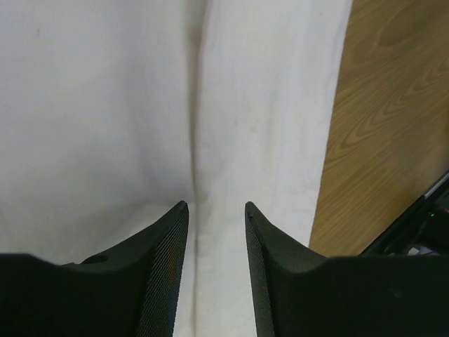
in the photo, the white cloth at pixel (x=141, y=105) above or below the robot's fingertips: above
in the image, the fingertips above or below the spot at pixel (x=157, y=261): above
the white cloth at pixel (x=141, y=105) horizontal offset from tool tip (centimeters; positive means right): -4
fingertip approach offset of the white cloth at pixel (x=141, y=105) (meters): 0.03
